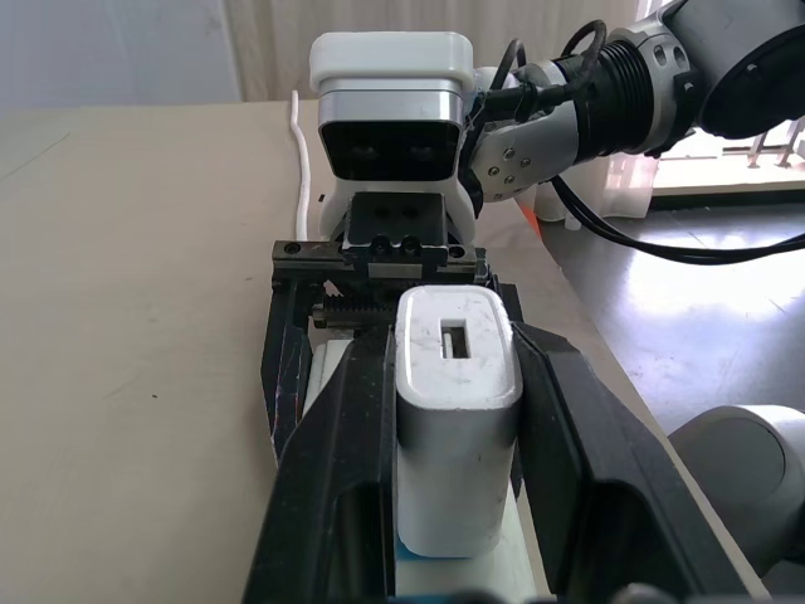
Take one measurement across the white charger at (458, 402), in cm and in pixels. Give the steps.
Actual size ≈ 5.8 cm
Edges: (456, 285), (461, 558)
Size in pixels = √((461 - 456)² + (558 - 285)²) = 273 px
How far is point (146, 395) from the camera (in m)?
0.199
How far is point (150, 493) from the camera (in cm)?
16.3
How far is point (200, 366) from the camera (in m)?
0.212
